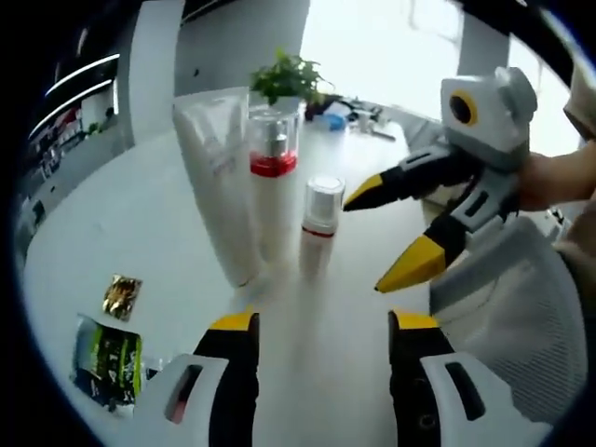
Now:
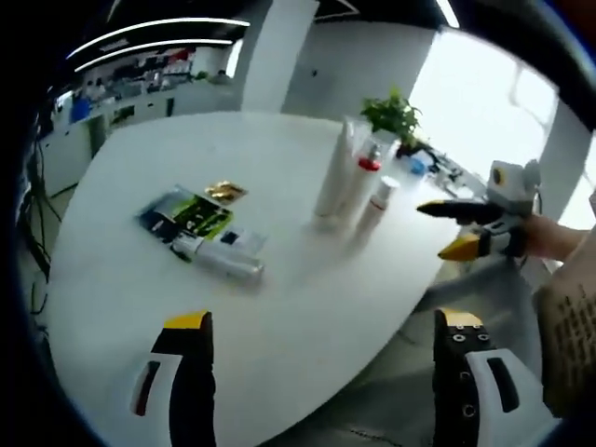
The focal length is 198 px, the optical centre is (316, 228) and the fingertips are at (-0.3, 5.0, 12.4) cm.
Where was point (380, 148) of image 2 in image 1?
[283, 125]
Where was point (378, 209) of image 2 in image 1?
[324, 238]
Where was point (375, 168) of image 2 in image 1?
[289, 164]
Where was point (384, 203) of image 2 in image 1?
[330, 227]
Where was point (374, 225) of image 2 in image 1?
[327, 258]
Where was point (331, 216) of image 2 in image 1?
[257, 273]
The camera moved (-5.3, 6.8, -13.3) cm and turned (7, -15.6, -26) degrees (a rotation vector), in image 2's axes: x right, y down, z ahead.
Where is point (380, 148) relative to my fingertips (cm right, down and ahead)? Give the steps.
In image 1: (283, 125)
Lens distortion: too large to triangulate
Depth by eye: about 27.6 cm
Right of the camera: about 9.8 cm
Down from the camera: about -12.4 cm
Offset = (right, down, depth) - fingertips = (9.8, -12.4, 27.6) - (-0.3, 5.0, 12.4) = (10.1, -17.4, 15.2) cm
Between the fingers? no
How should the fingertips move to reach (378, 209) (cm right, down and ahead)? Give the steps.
In image 1: (324, 238)
Lens distortion: small
Corrected for the turn = (324, 238) rotated by (-7, 15.6, 26) degrees = (367, 278)
Parallax in y = 278 - 209 = 69 px
Pixels from centre = 278 - 228 = 50 px
Depth = (focal length * move down - pixels from centre * move ahead) / parallax = (198 * 6.8 - 50 * (-13.3)) / 69 = (1346.4 - (-665)) / 69 = 2011.4 / 69 = 29.2 cm
Right of the camera: about 9.5 cm
Down from the camera: about -2.9 cm
Offset = (right, down, depth) - fingertips = (9.5, -2.9, 29.2) - (-0.3, 5.0, 12.4) = (9.8, -7.9, 16.8) cm
Between the fingers? no
